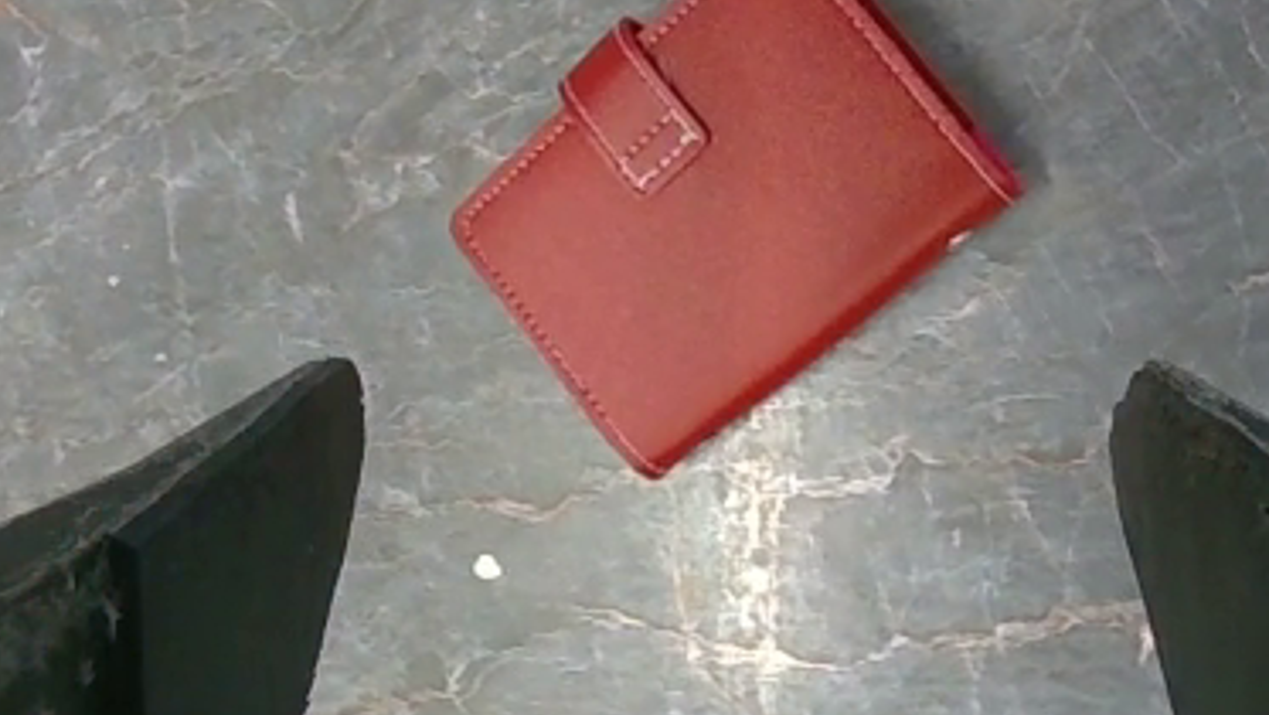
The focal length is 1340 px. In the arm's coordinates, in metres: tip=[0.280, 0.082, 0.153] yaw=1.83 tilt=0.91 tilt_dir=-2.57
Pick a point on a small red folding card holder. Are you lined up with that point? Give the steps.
Small red folding card holder: pixel (729, 188)
Spot straight below the gripper: (982, 291)
Gap right in the image ≈ -0.049 m
Gap up in the image ≈ 0.021 m
Image right, in the arm's axes = (cos(yaw), sin(yaw)) = (cos(1.83), sin(1.83)) = (-0.256, 0.967)
Image up, in the arm's axes = (-sin(yaw), cos(yaw)) = (-0.967, -0.256)
Move = gap right × image right + gap up × image up = -0.049 × (-0.256, 0.967) + 0.021 × (-0.967, -0.256) = (-0.008, -0.053) m
Target = tip + move = (0.280, 0.082) + (-0.008, -0.053) = (0.272, 0.029) m
Length of the move = √((-0.008)² + (-0.053)²) = 0.054 m
Lined up (within 0.02 m)? 0.054 ≥ 0.02, so no
